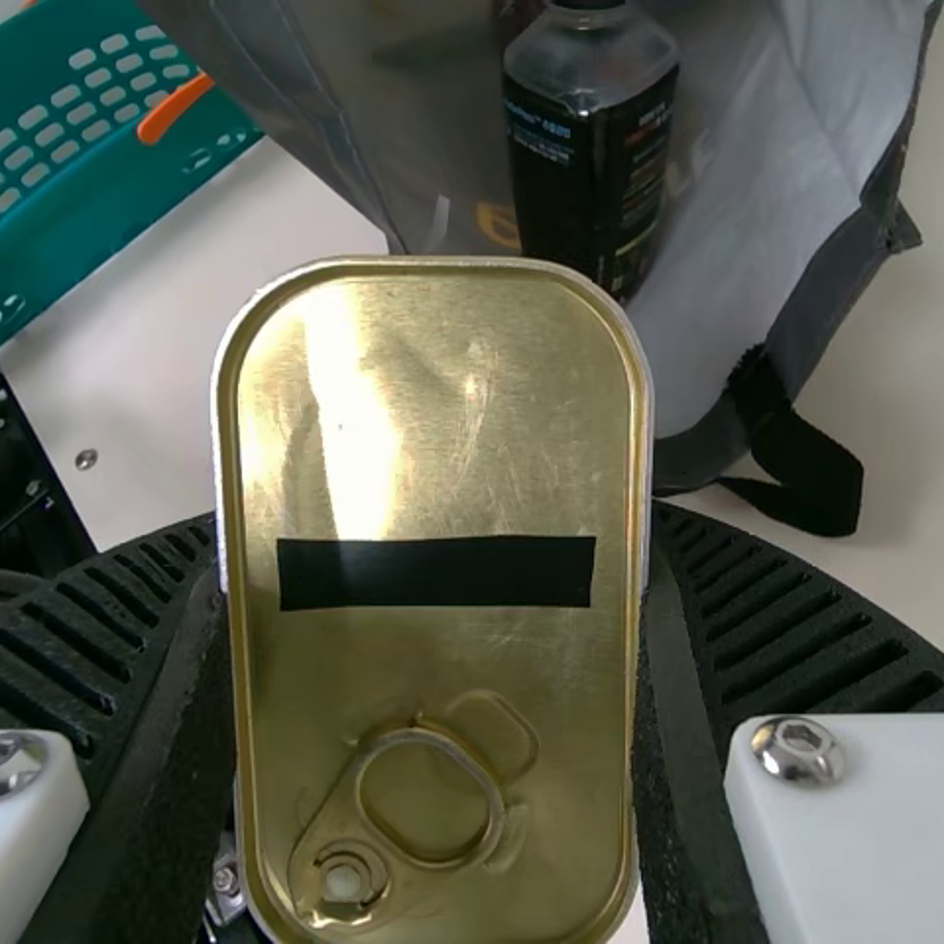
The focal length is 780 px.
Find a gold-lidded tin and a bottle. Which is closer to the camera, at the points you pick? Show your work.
Gold-lidded tin: pixel (433, 421), depth ≈ 9.9 cm
Bottle: pixel (590, 69), depth ≈ 30.8 cm
Depths: 9.9 < 30.8
Answer: gold-lidded tin
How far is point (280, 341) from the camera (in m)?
0.098
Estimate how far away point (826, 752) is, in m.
0.062
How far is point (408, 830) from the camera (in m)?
0.101
